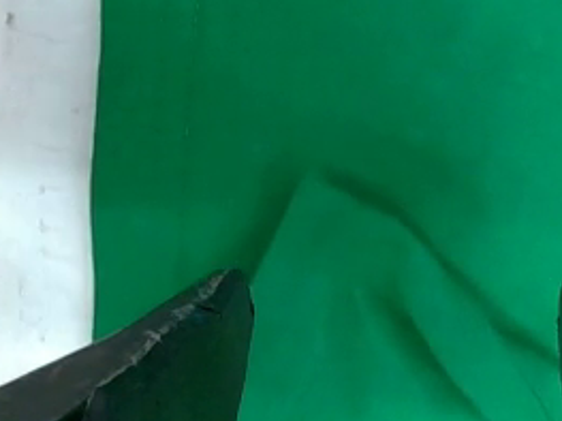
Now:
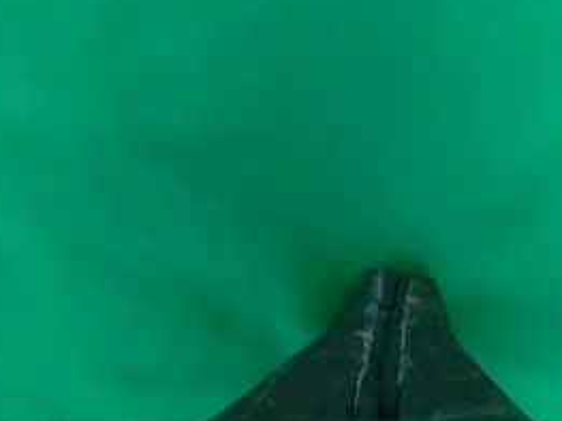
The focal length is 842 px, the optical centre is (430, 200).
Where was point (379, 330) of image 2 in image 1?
on the gripper
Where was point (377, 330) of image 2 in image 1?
on the gripper
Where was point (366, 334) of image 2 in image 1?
on the gripper
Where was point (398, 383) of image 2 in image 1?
on the gripper
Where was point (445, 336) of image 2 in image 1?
on the gripper
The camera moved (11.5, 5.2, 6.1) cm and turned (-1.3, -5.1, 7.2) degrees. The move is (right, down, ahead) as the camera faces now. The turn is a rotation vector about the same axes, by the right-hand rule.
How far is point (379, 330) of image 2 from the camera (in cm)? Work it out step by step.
Match in image 1: it moves with the camera, so can't triangulate
Depth by eye ≈ 11.4 cm
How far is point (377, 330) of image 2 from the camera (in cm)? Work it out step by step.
Match in image 1: it moves with the camera, so can't triangulate
Depth by eye ≈ 11.4 cm
